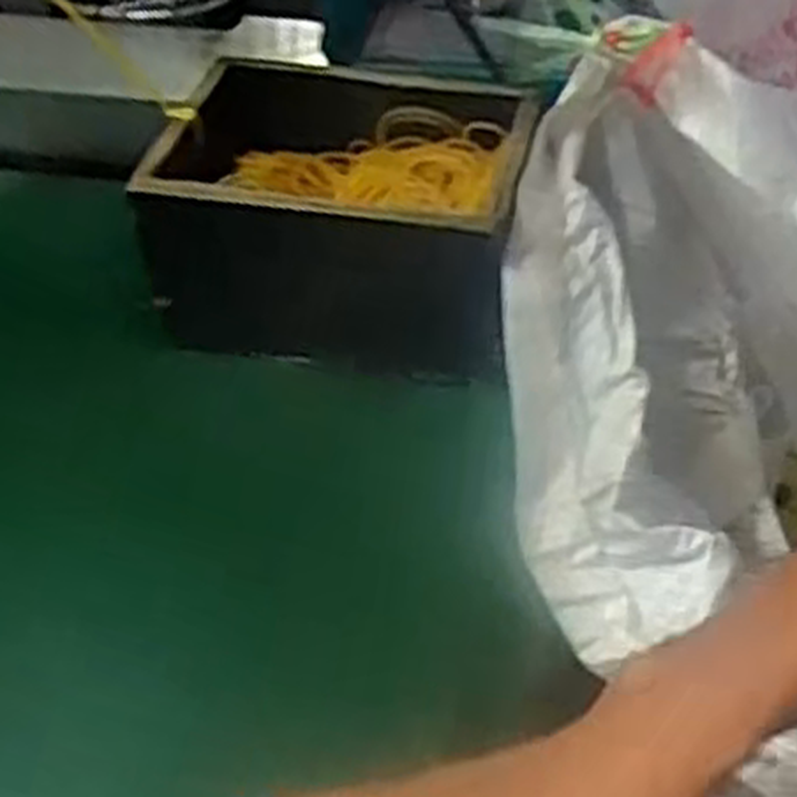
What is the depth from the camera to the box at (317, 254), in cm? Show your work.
Edges: (125, 185), (507, 231)
Real size across the line of sight ≈ 19.4 cm
Apparent size = √((507 − 125)² + (231 − 185)²) = 385 px
Focal length ≈ 1240 px
Depth = focal length × real size ÷ apparent size = 1240 × 19.4 ÷ 385 = 62.5 cm
